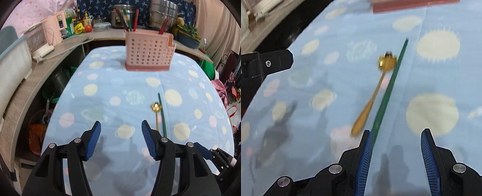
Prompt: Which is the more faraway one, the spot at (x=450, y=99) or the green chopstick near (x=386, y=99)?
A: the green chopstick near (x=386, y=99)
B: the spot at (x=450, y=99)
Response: A

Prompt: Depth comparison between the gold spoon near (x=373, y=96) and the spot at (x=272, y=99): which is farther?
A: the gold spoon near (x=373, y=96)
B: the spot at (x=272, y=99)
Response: B

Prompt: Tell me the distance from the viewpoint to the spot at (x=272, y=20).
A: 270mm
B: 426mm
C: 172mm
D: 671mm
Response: B

